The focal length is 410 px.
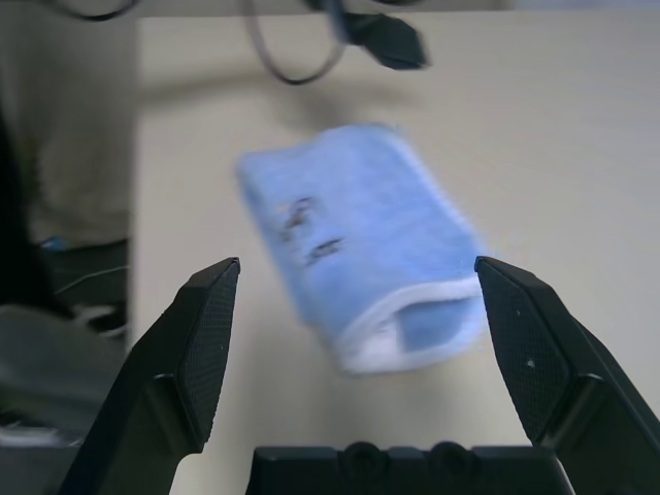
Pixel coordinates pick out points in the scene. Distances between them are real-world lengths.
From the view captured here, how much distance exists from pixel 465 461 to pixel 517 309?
50 millimetres

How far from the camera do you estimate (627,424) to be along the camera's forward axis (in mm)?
67

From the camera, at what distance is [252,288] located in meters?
0.26

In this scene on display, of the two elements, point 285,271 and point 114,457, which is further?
point 285,271

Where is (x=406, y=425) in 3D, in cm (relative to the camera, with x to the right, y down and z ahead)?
(4.0, 8.7, 19.7)

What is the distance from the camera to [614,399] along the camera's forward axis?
0.230 ft

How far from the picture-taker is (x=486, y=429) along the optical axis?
0.20m

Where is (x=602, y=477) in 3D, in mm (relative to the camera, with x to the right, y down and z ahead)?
(49, 41, 71)

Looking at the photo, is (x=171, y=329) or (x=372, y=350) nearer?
(x=171, y=329)

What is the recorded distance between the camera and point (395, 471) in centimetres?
5.9

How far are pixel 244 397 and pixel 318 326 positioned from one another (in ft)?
0.19

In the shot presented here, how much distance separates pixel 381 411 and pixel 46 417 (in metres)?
0.33

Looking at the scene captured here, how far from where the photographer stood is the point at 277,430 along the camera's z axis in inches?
7.61

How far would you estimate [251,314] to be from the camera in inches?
9.54

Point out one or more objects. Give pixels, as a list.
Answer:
- towel (356, 241)

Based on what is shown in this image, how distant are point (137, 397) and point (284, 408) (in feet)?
0.46

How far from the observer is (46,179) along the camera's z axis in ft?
3.83

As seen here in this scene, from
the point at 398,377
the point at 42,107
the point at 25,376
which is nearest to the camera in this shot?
the point at 398,377
